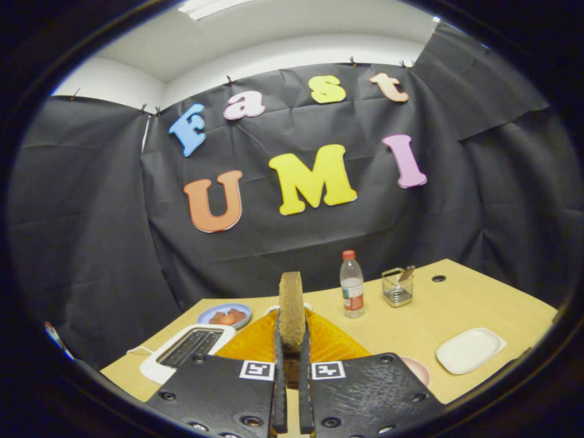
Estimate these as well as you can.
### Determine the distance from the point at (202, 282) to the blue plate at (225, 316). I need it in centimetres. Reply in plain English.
roughly 39.2 cm

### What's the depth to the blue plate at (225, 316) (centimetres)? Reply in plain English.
Looks like 58.2 cm.

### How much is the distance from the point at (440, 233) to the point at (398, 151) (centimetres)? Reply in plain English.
Roughly 52.8 cm in a straight line.

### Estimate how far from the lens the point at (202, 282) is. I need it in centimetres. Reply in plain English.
Close to 89.8 cm.

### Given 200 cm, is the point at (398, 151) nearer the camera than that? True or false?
True

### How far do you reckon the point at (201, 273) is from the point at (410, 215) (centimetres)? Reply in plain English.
108.5 cm

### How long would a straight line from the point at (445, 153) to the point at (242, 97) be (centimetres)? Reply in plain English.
Close to 117.0 cm.

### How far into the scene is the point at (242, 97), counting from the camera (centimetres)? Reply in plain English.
The point at (242, 97) sits about 86.9 cm away.

